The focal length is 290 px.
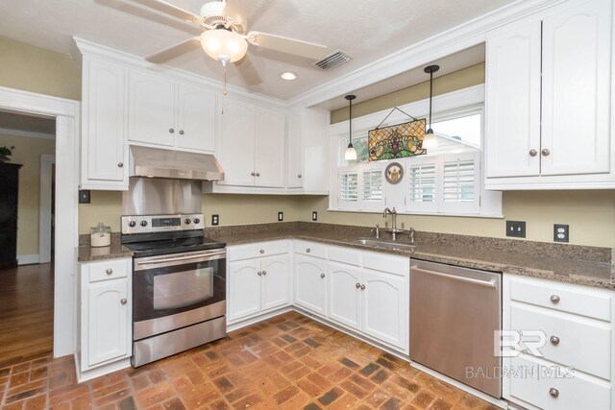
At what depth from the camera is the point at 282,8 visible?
5.98 feet

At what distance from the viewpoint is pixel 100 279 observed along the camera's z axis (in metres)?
2.09

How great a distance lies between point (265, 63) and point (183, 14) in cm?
121

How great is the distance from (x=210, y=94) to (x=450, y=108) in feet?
7.55

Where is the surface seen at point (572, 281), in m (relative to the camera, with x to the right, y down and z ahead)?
(1.39, 0.40, 1.51)

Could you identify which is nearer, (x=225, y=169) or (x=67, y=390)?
(x=67, y=390)

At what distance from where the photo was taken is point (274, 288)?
311 centimetres

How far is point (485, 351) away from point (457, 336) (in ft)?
0.56

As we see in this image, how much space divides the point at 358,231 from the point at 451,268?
138cm

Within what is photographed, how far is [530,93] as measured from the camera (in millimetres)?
1795

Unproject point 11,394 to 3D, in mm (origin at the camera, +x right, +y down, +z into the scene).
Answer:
(-1943, 1241, 1884)

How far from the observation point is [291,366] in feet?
7.29

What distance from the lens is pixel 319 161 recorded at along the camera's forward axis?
11.7 feet

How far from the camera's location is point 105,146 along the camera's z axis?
2.35 m

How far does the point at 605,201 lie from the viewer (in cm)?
183

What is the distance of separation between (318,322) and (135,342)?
1.66m

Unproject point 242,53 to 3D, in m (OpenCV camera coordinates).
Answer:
(-0.35, -0.82, 1.55)

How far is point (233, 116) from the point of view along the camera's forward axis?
3.13 m

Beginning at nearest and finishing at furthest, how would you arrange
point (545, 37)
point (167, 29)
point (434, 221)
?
1. point (545, 37)
2. point (167, 29)
3. point (434, 221)

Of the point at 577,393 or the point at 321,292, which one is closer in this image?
the point at 577,393

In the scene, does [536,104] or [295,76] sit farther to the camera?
[295,76]

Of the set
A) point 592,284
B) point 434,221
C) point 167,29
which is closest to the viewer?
point 592,284

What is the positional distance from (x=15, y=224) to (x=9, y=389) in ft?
15.5
